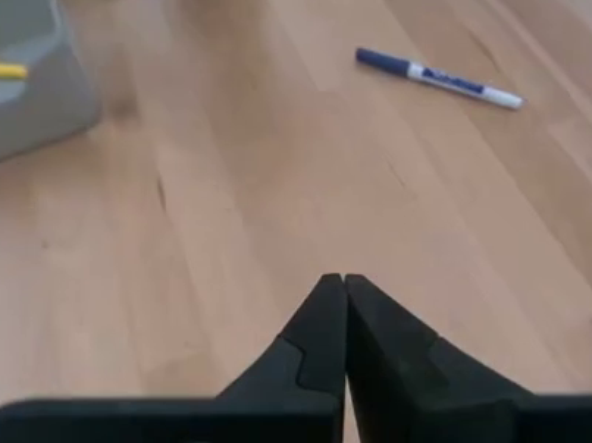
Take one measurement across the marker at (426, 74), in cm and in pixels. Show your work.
Physical size ≈ 14.1 cm
Edge pixels: (356, 54), (522, 103)
Apparent size = √((522 − 356)² + (103 − 54)²) = 173 px
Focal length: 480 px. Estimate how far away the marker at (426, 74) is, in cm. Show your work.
Distance from the camera = focal length × physical size ÷ apparent size = 480 × 14.1 ÷ 173 = 39.1 cm
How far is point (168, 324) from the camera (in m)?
0.311
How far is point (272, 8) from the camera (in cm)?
46.0
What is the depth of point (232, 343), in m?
0.301
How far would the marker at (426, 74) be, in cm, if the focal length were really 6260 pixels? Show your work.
Distance from the camera = focal length × physical size ÷ apparent size = 6260 × 14.1 ÷ 173 = 510.2 cm
